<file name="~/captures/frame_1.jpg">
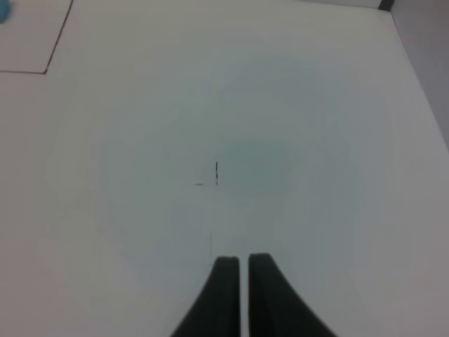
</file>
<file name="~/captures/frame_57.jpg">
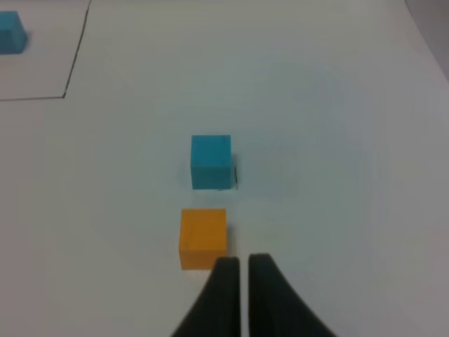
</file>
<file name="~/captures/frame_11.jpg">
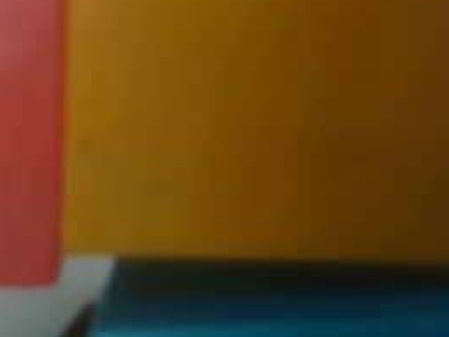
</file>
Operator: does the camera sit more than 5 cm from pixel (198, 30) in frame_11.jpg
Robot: Yes.
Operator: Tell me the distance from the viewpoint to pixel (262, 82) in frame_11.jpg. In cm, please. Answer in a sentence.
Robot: Pixel (262, 82) in frame_11.jpg appears at a camera distance of 8.1 cm.
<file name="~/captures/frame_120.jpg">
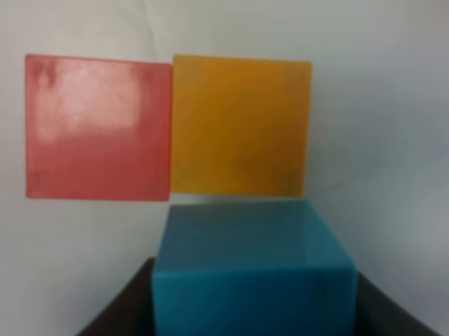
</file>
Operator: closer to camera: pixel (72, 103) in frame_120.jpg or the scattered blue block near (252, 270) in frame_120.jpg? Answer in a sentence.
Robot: Checking pixel (72, 103) in frame_120.jpg against the scattered blue block near (252, 270) in frame_120.jpg, the one with less depth is the scattered blue block near (252, 270) in frame_120.jpg.
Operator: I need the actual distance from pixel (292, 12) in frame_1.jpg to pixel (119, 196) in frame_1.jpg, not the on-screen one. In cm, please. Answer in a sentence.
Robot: The straight-line distance between pixel (292, 12) in frame_1.jpg and pixel (119, 196) in frame_1.jpg is 41.5 cm.
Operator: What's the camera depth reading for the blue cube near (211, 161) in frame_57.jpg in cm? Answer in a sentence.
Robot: The distance between the lens and the blue cube near (211, 161) in frame_57.jpg is 41.7 cm.
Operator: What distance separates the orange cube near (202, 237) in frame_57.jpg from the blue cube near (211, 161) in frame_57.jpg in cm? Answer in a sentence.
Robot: The actual distance between the orange cube near (202, 237) in frame_57.jpg and the blue cube near (211, 161) in frame_57.jpg is close to 8.4 cm.
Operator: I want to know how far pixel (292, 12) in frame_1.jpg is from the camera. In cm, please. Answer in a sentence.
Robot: The camera is separated from pixel (292, 12) in frame_1.jpg by 66.0 cm.
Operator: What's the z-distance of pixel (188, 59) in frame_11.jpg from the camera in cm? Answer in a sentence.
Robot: The image puts pixel (188, 59) in frame_11.jpg at a depth of 8.1 cm.
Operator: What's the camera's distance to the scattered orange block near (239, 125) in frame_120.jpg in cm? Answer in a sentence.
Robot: The distance between the camera and the scattered orange block near (239, 125) in frame_120.jpg comes out to 12.4 cm.
